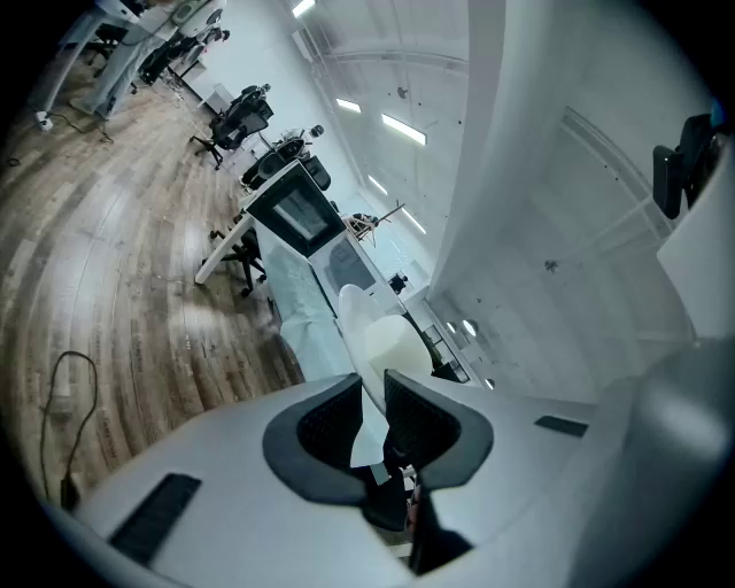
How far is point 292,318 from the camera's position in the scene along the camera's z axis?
0.532 metres

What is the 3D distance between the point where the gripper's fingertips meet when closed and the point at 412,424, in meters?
0.040

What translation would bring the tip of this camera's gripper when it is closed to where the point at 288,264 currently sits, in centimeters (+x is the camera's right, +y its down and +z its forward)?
(-31.1, -14.2, 50.0)

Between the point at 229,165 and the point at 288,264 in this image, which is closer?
the point at 288,264

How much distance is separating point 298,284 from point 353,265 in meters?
0.245

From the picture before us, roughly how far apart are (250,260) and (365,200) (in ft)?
16.187

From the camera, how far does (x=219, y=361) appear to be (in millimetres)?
756

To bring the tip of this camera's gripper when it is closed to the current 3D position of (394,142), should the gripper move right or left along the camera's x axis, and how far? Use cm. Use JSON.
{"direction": "right", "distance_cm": 55.7}

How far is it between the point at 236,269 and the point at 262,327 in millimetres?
583

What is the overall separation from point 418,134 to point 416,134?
2.25 inches

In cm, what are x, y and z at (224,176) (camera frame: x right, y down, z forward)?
(-222.1, -171.6, 190.7)

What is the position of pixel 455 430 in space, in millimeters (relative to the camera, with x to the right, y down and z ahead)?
(33, 55, 53)

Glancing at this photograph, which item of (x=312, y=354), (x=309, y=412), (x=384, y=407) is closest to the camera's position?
(x=309, y=412)

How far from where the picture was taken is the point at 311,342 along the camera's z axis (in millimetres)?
499

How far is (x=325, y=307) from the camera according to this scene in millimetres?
675

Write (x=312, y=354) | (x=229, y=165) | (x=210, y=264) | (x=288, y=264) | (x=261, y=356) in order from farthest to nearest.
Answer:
(x=229, y=165) > (x=261, y=356) > (x=210, y=264) > (x=288, y=264) > (x=312, y=354)

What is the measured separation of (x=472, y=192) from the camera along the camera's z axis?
4.561 ft

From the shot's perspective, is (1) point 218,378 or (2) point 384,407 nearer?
(2) point 384,407

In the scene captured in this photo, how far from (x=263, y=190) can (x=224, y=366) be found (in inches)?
37.23

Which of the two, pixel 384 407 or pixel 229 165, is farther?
pixel 229 165

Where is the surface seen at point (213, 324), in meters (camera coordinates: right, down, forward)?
(-0.968, 0.222, 0.846)

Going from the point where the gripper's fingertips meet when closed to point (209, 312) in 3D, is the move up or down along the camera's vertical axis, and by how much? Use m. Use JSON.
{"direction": "down", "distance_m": 0.101}

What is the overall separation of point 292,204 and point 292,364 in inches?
49.57

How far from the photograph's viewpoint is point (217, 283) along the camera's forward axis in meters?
1.043

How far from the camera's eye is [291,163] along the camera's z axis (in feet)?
1.548

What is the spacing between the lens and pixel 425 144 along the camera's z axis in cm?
229.6

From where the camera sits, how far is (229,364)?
0.799 metres
